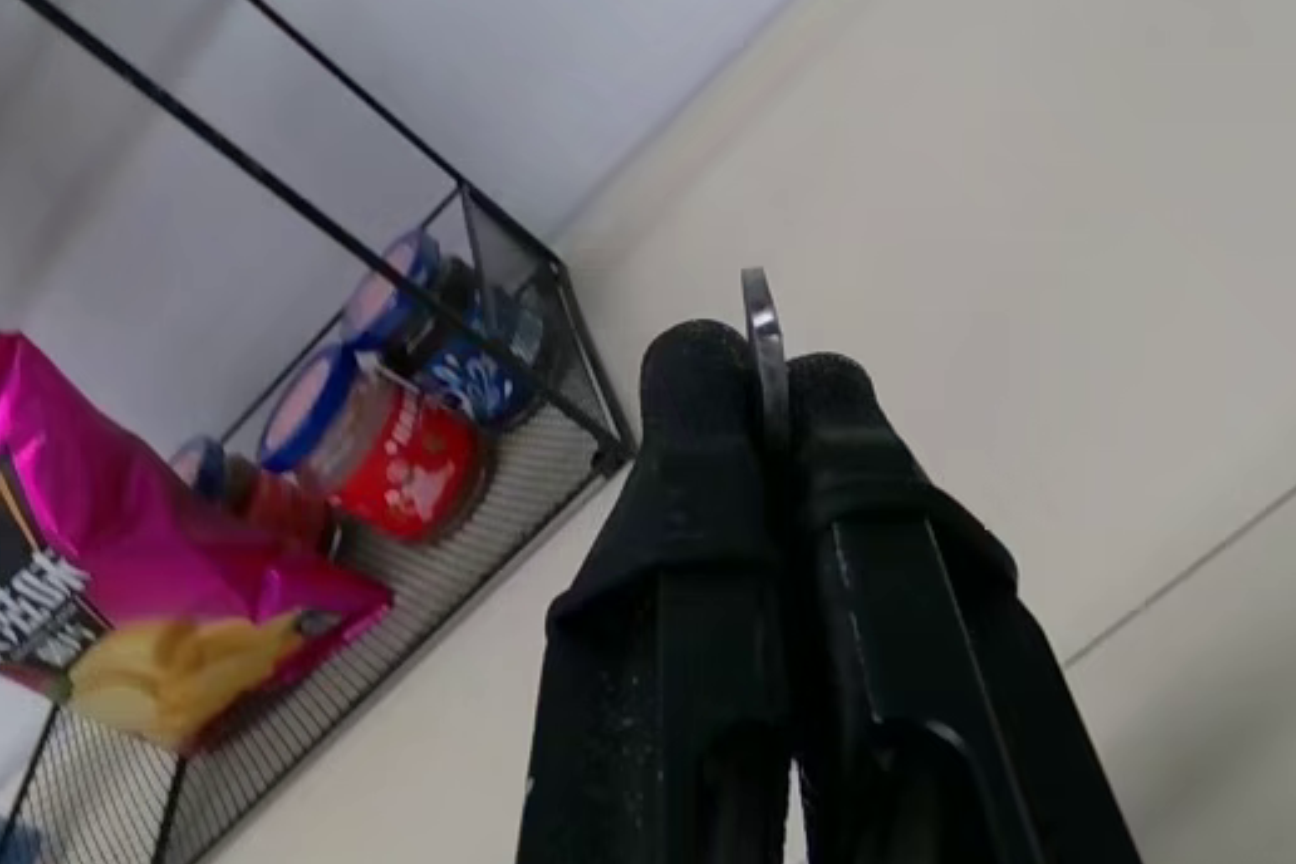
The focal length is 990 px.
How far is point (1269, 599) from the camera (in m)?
0.184
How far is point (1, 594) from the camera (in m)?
0.379
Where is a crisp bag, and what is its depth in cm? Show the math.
Pixel: (41, 548)
Endpoints: (33, 687), (178, 478)
Apparent size = √((178 − 33)² + (687 − 478)²) = 254 px
Real size ≈ 10.1 cm
Distance = focal length × real size / apparent size = 990 × 10.1 / 254 = 39.4 cm
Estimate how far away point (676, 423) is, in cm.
8.3
